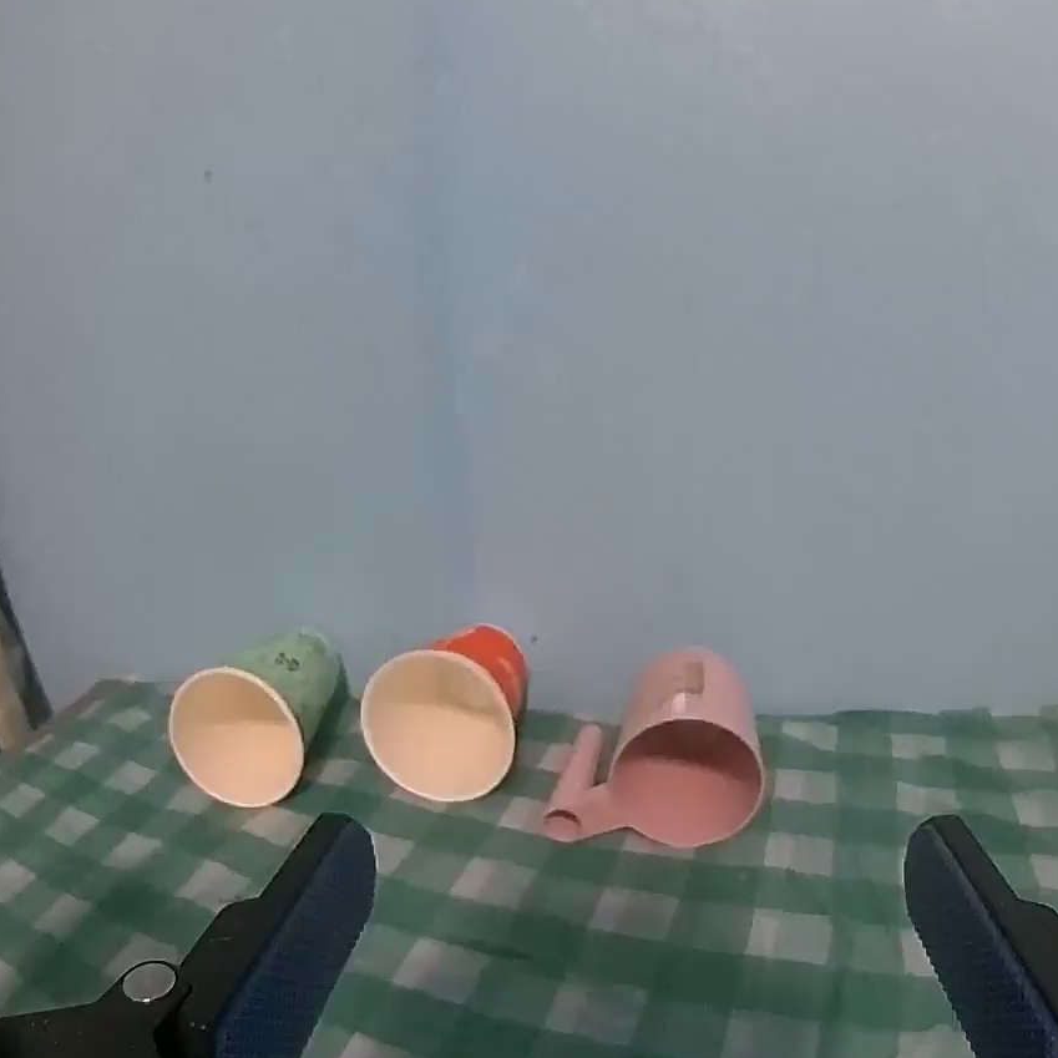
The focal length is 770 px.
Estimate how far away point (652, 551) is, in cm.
46.6
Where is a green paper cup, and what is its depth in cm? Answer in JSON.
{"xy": [239, 723], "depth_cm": 42.6}
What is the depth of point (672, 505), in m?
0.454
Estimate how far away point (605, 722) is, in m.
0.494
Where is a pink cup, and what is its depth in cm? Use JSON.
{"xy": [683, 780], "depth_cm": 39.3}
